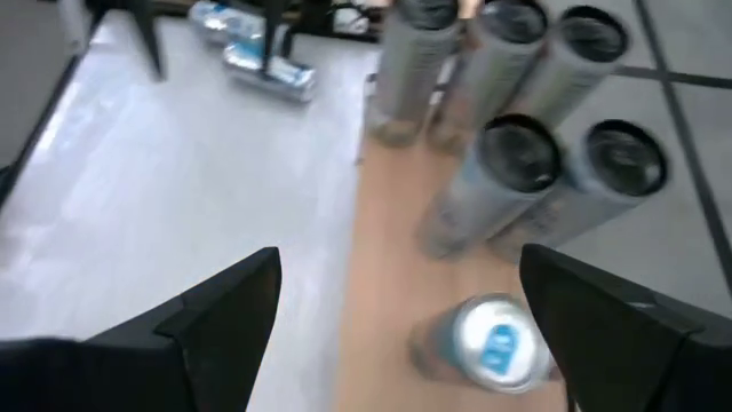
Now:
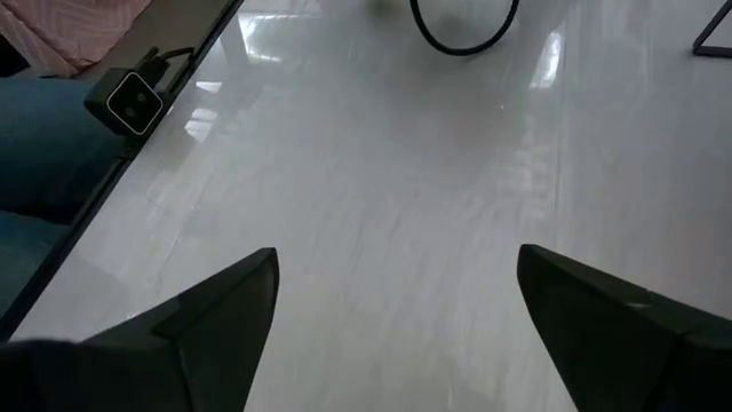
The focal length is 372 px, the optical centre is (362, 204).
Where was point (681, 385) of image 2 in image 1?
on the gripper
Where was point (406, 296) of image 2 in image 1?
hidden
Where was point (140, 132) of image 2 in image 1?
out of view
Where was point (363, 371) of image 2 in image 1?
hidden
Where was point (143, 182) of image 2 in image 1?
out of view
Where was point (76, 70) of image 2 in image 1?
out of view
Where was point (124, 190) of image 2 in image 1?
out of view
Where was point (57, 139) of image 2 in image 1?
out of view
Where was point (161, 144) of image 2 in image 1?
out of view
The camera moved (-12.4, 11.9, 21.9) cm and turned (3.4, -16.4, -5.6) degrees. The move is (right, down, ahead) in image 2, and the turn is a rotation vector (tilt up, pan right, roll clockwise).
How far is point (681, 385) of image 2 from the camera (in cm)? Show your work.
Match in image 1: it moves with the camera, so can't triangulate
Depth by eye ≈ 5.9 cm
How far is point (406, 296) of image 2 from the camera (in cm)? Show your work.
Match in image 1: hidden, so can't triangulate
Depth by eye ≈ 25.6 cm
